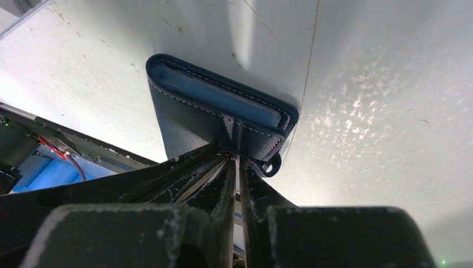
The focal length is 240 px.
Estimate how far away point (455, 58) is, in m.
0.065
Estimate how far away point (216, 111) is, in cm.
11.5
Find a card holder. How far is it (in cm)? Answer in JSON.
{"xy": [214, 111], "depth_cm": 11.5}
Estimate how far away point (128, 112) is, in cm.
19.0
